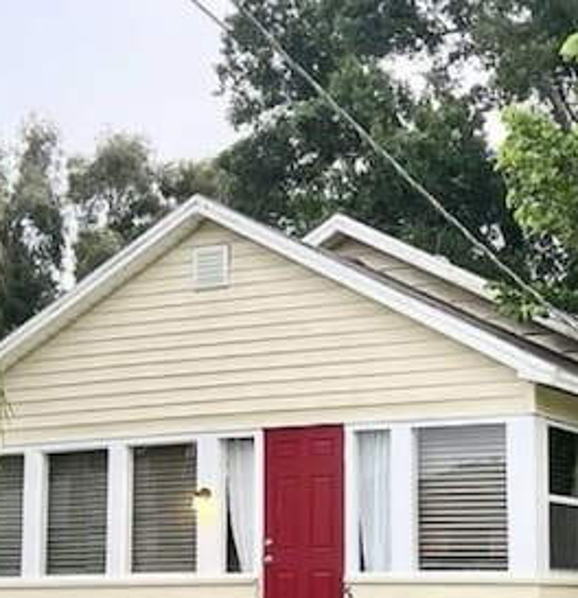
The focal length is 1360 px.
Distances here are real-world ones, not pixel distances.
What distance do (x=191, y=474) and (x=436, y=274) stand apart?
12.4 ft

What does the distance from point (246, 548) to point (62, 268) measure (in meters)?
18.1

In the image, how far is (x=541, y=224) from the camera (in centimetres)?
1162

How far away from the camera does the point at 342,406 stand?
10715mm

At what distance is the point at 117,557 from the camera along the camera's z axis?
11.1 m

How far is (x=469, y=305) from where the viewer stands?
1365cm

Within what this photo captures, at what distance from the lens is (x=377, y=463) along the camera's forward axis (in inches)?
417

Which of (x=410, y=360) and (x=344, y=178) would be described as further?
(x=344, y=178)

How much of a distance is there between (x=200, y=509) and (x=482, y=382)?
2.48 meters

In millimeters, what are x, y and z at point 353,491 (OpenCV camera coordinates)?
(502, 1489, 10527)

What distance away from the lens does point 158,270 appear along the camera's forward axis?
38.2 feet

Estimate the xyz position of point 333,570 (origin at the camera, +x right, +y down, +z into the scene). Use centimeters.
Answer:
(35, 209, 1043)

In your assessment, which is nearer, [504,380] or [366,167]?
[504,380]

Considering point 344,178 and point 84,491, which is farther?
point 344,178

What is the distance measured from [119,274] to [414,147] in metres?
12.8

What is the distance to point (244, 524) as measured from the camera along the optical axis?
10.9 m

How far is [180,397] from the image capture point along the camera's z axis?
36.9ft

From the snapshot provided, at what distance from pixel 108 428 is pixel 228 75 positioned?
1681 cm

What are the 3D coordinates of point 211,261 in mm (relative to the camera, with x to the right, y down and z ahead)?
(-649, -305, 11417)

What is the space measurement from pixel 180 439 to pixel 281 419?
2.92 feet

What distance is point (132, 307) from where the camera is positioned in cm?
1163
